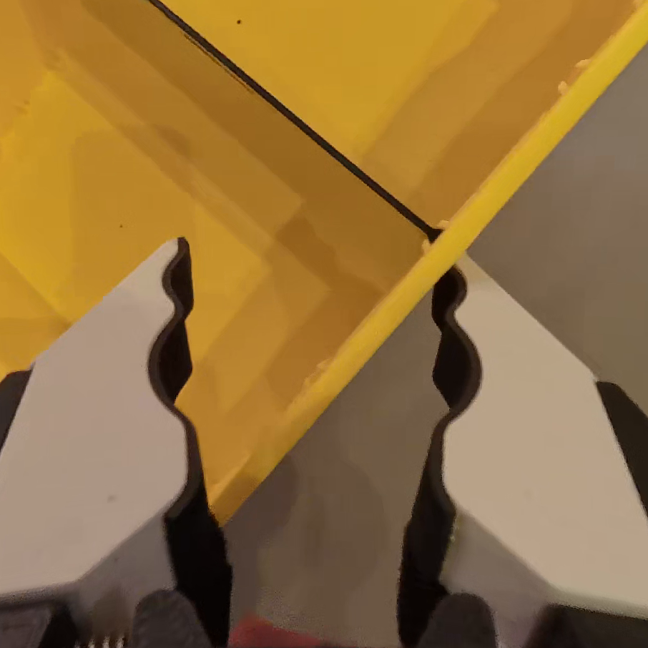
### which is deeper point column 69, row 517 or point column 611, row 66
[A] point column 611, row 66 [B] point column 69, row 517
A

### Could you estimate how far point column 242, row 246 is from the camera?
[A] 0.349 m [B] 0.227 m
B

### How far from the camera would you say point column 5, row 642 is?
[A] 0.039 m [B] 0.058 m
B

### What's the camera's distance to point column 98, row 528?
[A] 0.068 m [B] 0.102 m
A

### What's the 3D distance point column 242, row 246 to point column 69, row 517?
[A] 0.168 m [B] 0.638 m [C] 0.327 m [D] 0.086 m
A

